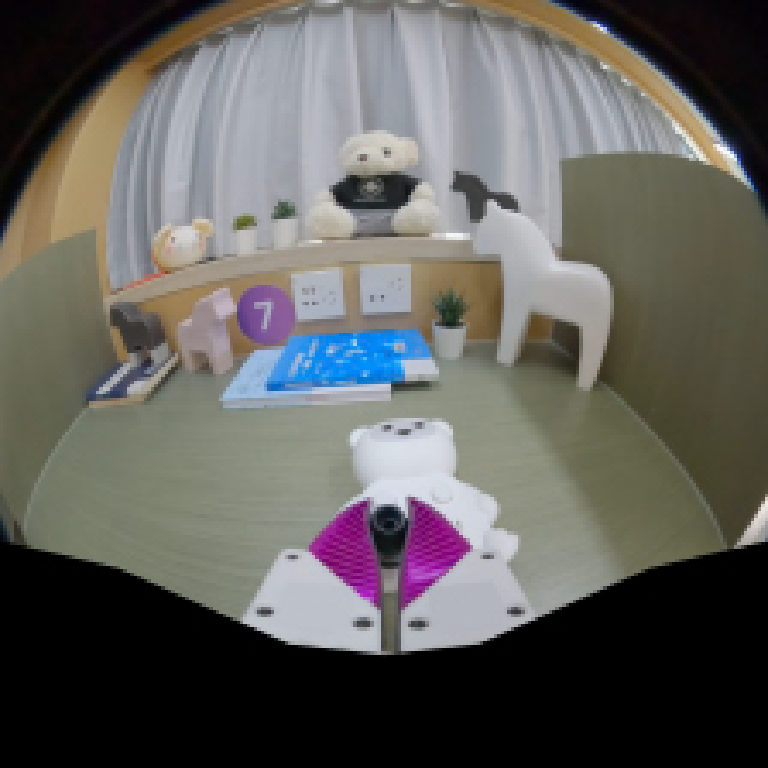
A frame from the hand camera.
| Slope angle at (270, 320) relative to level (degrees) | 88 deg |
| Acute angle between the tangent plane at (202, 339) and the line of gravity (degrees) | 3 deg |
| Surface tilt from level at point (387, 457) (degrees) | 36 deg |
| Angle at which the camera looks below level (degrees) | 30 deg |
